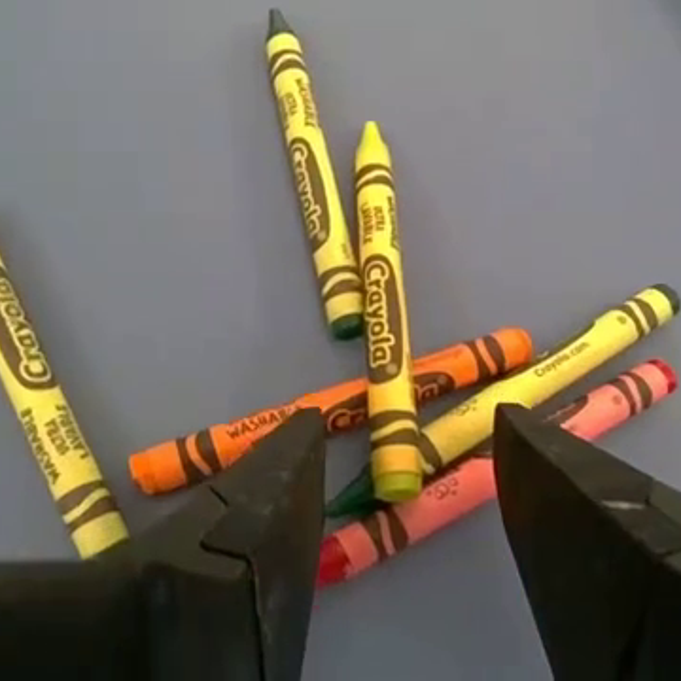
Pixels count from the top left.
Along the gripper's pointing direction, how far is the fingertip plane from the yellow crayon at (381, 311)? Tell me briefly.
Approx. 0.8 in.
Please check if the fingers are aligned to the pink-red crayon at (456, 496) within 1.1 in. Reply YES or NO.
YES
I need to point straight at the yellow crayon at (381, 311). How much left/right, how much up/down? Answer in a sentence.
Jog 0.2 in left and 0.7 in up.
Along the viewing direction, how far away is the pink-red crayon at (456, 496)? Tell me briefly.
Around 4.6 in.
